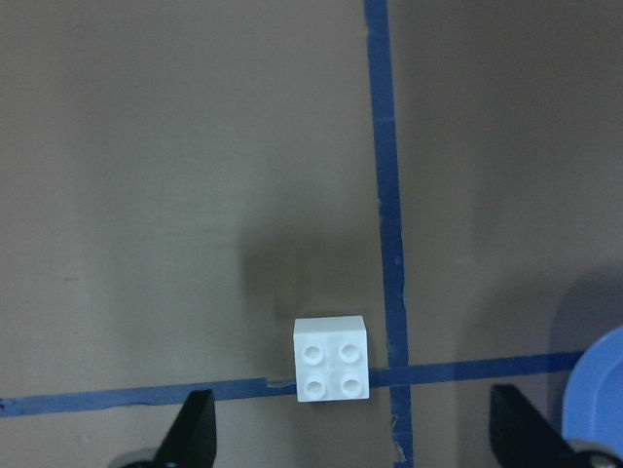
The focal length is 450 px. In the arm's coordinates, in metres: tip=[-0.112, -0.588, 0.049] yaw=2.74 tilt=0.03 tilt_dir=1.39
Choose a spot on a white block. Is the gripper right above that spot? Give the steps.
White block: at (329, 343)
Where the gripper would land: (342, 357)
Offset right in the image ≈ -0.005 m
Offset up in the image ≈ 0.005 m
Image right, in the arm's axes = (cos(yaw), sin(yaw)) = (cos(2.74), sin(2.74)) = (-0.920, 0.391)
Image up, in the arm's axes = (-sin(yaw), cos(yaw)) = (-0.391, -0.920)
Move = offset right × image right + offset up × image up = -0.005 × (-0.920, 0.391) + 0.005 × (-0.391, -0.920) = (0.003, -0.007) m
Goal = tip + move = (-0.112, -0.588) + (0.003, -0.007) = (-0.109, -0.595) m
Length of the move = √(0.003² + (-0.007)²) = 0.008 m
Lined up (within 0.02 m)? 0.008 < 0.02, so yes
